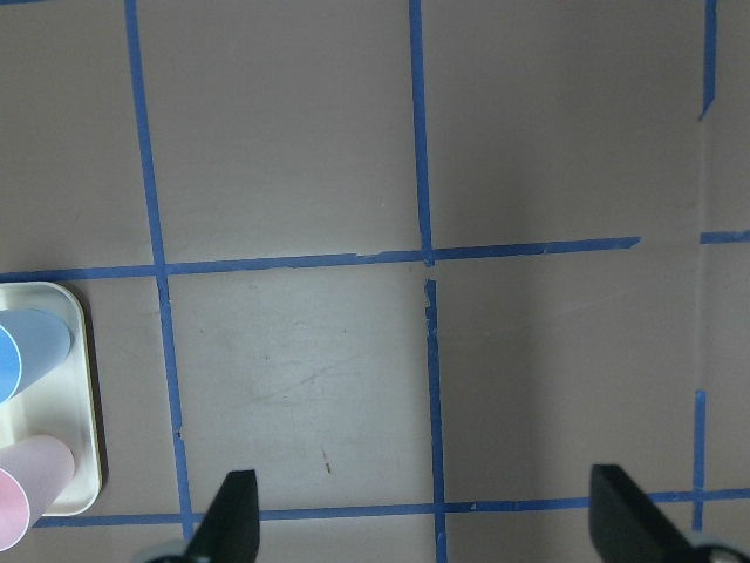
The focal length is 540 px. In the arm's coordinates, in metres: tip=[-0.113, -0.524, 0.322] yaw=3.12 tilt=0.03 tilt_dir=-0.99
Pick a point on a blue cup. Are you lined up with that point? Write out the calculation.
Blue cup: at (29, 353)
Spot straight below the gripper: (400, 314)
Error right in the image ≈ -0.295 m
Error up in the image ≈ -0.014 m
Image right, in the arm's axes = (cos(yaw), sin(yaw)) = (cos(3.12), sin(3.12)) = (-1.000, 0.022)
Image up, in the arm's axes = (-sin(yaw), cos(yaw)) = (-0.022, -1.000)
Move = error right * image right + error up * image up = -0.295 * (-1.000, 0.022) + (-0.014) * (-0.022, -1.000) = (0.295, 0.008) m
New position = tip + move = (-0.113, -0.524) + (0.295, 0.008) = (0.182, -0.516) m
Length of the move = sqrt(0.295^2 + 0.008^2) = 0.295 m
Lined up (within 0.02 m)? 0.295 >= 0.02, so no
